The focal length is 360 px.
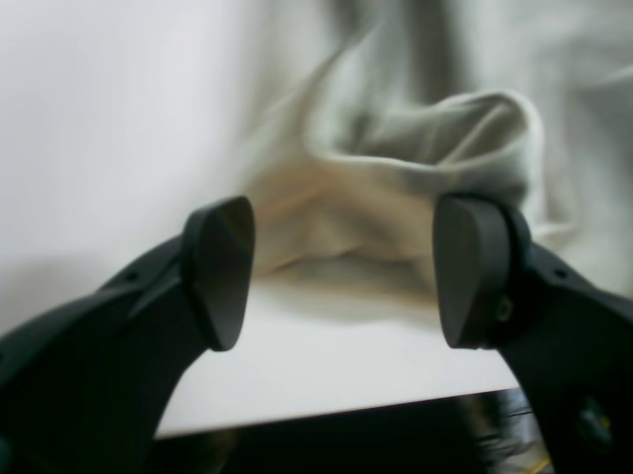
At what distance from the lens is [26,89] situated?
25.3 cm

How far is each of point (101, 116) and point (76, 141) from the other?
0.93 inches

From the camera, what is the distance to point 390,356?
0.670 ft

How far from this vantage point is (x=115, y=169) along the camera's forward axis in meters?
0.24

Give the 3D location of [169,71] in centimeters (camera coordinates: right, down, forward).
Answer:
(-8.9, -10.2, 23.1)

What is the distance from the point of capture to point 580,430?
6.2 cm

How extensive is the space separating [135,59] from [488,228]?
245 mm

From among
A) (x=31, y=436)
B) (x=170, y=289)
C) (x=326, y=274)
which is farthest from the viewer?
(x=326, y=274)

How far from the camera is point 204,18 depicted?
0.23m

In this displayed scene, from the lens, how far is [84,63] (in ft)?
0.80

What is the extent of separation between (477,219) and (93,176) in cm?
24.5

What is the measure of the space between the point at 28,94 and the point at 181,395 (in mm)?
220

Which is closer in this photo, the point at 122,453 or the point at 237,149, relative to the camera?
the point at 122,453

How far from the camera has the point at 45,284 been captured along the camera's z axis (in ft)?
0.82

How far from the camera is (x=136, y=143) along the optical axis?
0.775 feet

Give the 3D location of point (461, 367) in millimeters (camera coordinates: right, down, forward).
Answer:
(84, 75, 197)

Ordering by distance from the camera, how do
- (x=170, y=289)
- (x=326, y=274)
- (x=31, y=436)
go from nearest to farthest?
(x=31, y=436)
(x=170, y=289)
(x=326, y=274)

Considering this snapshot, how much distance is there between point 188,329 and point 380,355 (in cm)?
14.4

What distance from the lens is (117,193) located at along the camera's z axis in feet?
0.79

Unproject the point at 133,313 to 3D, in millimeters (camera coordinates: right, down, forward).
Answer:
(-35, 15, 72)

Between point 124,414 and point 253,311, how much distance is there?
151 mm

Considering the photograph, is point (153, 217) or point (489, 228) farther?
point (153, 217)

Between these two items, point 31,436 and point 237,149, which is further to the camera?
point 237,149
